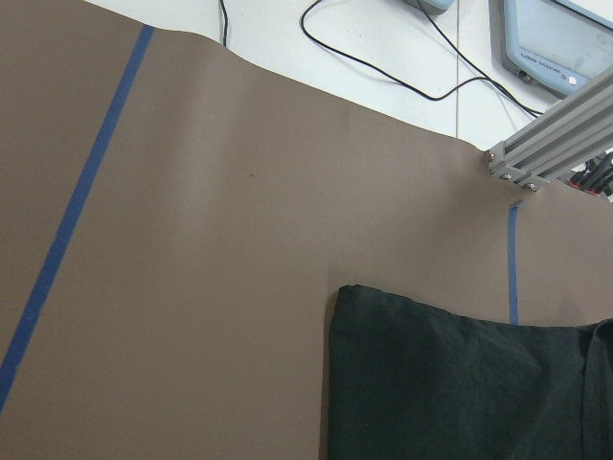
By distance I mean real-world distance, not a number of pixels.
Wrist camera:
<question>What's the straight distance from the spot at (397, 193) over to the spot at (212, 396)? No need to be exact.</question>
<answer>Best guess: 25 cm.</answer>
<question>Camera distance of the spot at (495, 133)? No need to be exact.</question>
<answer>Estimated at 67 cm.</answer>
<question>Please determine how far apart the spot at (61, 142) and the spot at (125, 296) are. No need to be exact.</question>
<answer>They're about 13 cm apart.</answer>
